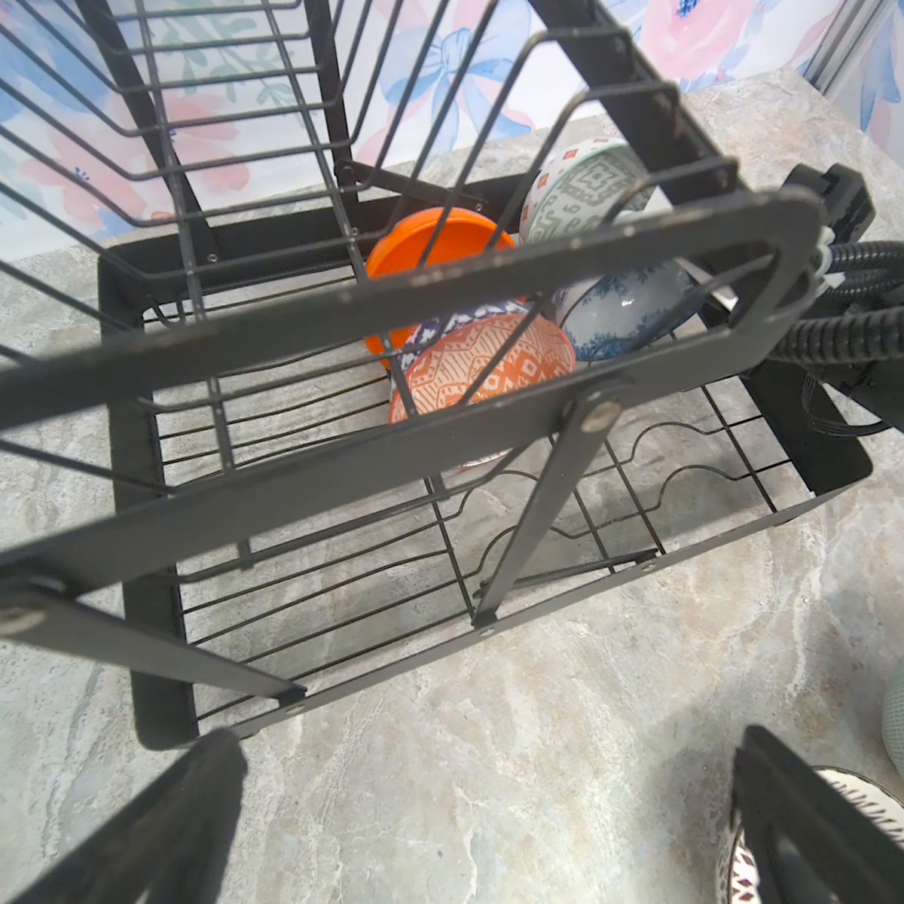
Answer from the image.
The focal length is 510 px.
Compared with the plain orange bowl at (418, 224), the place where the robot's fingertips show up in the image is lower.
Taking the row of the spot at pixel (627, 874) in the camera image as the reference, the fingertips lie above it.
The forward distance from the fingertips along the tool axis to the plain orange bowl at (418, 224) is 25.2 cm.
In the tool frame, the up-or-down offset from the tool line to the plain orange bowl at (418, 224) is 7.2 cm up.
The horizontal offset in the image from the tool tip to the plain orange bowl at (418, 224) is 3.6 cm to the left.
